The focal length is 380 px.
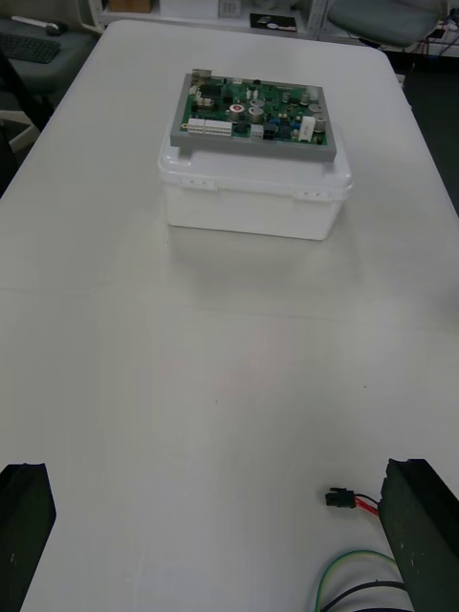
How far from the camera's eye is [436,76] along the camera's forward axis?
2543 millimetres

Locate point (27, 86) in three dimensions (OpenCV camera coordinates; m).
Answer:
(-0.670, -0.736, 1.248)

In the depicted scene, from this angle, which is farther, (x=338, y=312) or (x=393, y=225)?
(x=393, y=225)

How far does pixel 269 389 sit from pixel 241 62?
84.3 centimetres

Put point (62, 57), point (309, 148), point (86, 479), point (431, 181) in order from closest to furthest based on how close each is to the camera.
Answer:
point (86, 479) → point (309, 148) → point (431, 181) → point (62, 57)

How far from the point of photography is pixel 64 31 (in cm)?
142.2

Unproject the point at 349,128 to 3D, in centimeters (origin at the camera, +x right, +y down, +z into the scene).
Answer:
(25.3, -36.3, 76.7)

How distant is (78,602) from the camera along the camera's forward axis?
0.970 feet

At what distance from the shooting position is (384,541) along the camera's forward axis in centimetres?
33.7

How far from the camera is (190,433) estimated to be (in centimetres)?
38.1

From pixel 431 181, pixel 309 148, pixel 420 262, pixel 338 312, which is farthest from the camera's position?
pixel 431 181

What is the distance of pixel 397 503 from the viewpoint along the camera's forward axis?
9.6cm

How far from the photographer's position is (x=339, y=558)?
1.070ft

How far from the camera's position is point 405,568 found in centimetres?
9.1

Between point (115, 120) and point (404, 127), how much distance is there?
0.595 m

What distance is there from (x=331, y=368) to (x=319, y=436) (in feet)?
0.271

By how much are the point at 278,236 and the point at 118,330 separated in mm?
268

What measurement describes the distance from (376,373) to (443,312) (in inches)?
5.84

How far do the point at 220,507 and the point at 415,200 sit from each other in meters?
0.577

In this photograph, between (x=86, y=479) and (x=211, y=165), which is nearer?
(x=86, y=479)

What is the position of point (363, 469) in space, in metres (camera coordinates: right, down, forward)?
(0.138, 0.166, 0.373)

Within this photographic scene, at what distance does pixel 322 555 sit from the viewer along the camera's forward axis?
327 mm

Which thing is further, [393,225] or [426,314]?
[393,225]
